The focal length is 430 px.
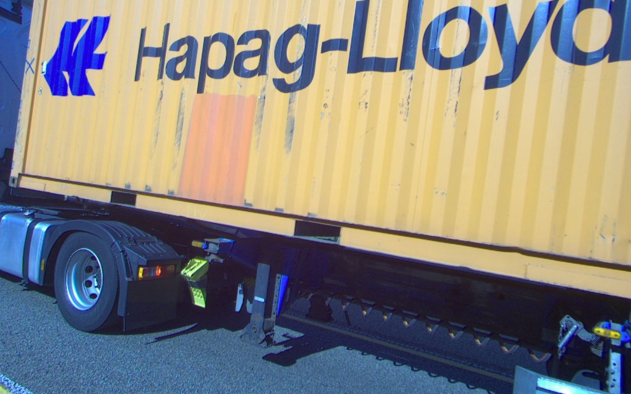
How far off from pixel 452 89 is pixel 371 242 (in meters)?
1.05

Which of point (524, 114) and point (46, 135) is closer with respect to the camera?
point (524, 114)

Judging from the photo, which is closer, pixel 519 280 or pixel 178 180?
pixel 519 280

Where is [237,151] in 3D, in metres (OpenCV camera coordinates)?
(-0.62, -0.35, 3.41)

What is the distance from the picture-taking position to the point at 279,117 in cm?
328

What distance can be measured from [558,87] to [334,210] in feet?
4.81

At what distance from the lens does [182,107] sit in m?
3.72

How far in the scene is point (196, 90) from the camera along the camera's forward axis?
143 inches

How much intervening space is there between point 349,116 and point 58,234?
3406 mm

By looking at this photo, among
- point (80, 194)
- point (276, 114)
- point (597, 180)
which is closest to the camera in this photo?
point (597, 180)

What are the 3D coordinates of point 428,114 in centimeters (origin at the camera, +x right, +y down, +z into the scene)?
(70, -50, 279)

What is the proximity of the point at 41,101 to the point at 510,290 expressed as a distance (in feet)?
16.8

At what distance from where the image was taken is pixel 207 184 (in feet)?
11.4

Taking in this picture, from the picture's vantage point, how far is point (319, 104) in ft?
10.3

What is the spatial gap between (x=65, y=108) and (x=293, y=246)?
2.87m

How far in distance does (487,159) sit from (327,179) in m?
1.01

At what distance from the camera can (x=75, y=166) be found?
438cm

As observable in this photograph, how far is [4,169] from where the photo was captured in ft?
19.0

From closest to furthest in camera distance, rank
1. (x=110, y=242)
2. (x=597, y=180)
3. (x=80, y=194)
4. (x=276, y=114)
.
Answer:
(x=597, y=180)
(x=276, y=114)
(x=110, y=242)
(x=80, y=194)

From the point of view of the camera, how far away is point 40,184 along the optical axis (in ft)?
15.1

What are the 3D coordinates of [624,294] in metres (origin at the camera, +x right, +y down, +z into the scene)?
(1.55, 0.47, 2.32)

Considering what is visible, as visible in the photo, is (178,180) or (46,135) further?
(46,135)

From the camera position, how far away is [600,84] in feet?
8.01
